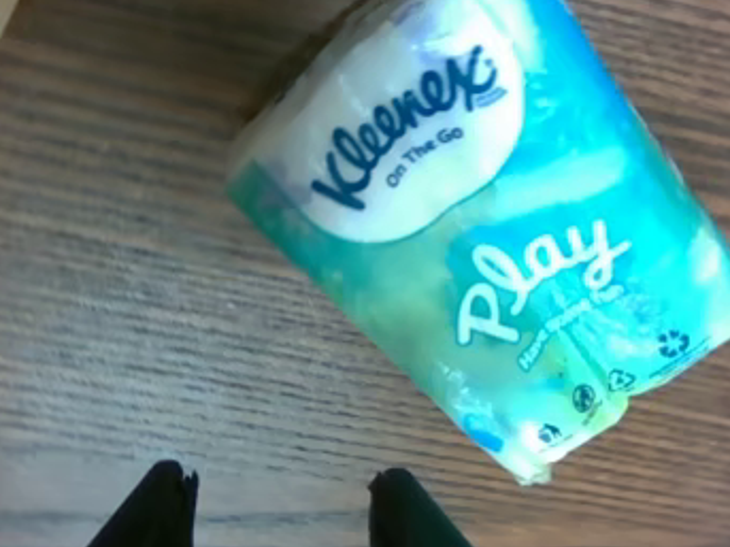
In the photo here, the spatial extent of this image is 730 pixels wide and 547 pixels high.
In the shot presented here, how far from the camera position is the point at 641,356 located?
10.2 cm

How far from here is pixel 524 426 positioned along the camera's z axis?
0.349 feet

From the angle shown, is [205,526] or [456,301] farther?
[205,526]

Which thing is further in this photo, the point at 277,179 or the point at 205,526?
the point at 205,526

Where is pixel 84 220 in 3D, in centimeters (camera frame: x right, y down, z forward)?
(-5.0, -0.9, 11.8)

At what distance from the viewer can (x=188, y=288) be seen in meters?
0.126

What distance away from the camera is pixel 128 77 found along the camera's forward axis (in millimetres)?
109

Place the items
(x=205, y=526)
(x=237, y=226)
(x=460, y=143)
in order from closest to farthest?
(x=460, y=143), (x=237, y=226), (x=205, y=526)

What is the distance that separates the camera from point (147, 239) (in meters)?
0.121

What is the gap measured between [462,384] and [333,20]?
61mm

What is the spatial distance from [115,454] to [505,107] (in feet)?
0.339

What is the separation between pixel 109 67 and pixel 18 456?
0.082 m

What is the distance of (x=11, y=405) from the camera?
0.131 metres

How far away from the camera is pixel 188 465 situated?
0.142 m

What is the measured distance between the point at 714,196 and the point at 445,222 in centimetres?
6.8

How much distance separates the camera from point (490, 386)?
0.335 feet

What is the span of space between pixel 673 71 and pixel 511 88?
0.166ft

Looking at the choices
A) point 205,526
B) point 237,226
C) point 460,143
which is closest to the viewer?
point 460,143

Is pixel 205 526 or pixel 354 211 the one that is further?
pixel 205 526

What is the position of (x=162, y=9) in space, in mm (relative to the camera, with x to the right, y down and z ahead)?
(-32, -42, 106)

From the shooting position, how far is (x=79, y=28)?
0.105 m

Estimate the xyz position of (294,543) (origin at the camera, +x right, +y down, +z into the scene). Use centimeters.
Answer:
(-1.6, 6.0, 15.4)
